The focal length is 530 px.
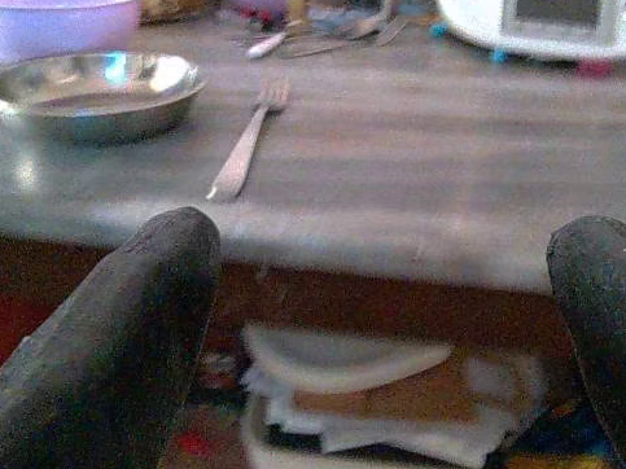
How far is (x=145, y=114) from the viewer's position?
1.054 ft

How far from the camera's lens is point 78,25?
1.277 ft

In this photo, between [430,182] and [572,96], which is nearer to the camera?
[430,182]

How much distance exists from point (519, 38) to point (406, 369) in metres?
0.461

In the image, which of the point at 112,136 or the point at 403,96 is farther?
the point at 403,96

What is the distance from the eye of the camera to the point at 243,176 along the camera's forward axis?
30.1 cm

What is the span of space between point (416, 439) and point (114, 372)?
27.11 inches

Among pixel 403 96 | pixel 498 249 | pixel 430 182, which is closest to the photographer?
pixel 498 249

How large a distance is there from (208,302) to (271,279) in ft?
0.593

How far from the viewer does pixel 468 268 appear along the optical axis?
25.3 centimetres

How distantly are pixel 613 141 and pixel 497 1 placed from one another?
0.257 m

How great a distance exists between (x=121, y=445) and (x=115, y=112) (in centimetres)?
28.2

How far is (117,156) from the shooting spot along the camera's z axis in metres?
0.319

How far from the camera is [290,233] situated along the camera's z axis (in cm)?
26.0

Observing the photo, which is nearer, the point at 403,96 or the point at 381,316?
the point at 381,316

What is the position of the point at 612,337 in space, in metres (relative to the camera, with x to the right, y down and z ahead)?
(0.044, 0.015, 0.075)

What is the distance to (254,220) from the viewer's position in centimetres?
26.5

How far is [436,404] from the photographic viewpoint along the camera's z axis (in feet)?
2.360

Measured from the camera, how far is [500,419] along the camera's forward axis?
2.328 ft

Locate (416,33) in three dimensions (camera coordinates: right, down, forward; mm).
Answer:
(136, -263, 662)

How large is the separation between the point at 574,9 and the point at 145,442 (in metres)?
0.626

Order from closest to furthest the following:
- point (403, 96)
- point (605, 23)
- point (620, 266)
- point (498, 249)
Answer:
point (620, 266), point (498, 249), point (403, 96), point (605, 23)

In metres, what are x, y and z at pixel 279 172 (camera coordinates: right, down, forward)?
(-0.020, -0.037, 0.311)
